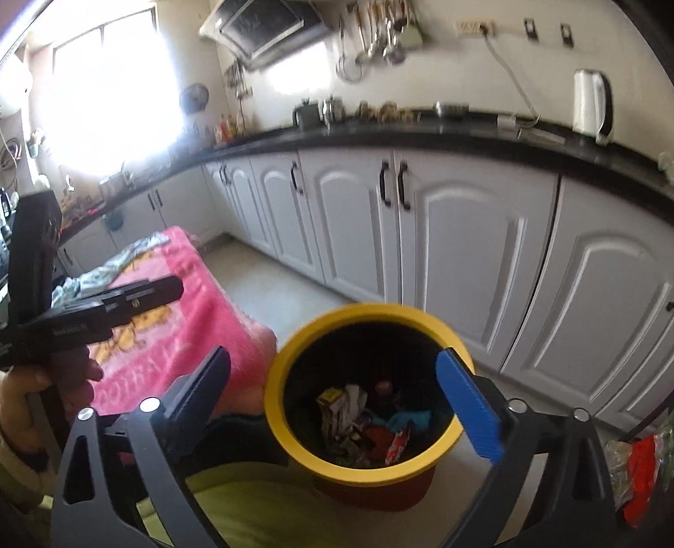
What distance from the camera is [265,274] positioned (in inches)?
59.83

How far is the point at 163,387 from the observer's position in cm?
26.2

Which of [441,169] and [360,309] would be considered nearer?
[360,309]

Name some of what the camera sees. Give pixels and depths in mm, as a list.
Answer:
- wrappers [362, 421]: 415 mm

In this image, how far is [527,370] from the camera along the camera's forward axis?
566mm

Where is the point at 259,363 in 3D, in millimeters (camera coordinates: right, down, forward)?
(-98, 114, 310)

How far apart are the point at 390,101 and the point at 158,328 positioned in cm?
124.9

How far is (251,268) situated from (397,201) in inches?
46.81

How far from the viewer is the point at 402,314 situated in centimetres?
39.1

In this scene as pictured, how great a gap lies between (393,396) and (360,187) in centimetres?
55.7

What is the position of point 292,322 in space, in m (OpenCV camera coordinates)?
(-0.200, 0.218, 1.168)

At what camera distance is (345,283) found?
1.063 m

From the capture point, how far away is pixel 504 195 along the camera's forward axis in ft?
1.430

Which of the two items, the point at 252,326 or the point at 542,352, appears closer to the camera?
the point at 252,326

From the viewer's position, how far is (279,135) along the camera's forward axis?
1275 millimetres

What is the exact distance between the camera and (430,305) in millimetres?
764

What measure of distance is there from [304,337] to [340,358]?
88mm

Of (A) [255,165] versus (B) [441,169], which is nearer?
(B) [441,169]
